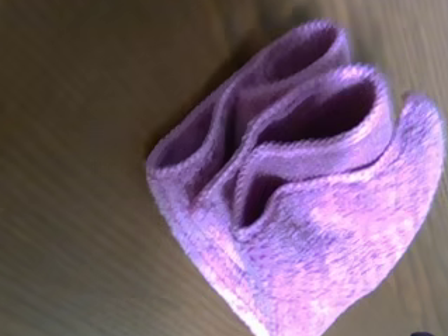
narrower than 6 cm, the lilac cloth?
No
i need the depth for the lilac cloth
(in centimetres) Just the number.
16.3
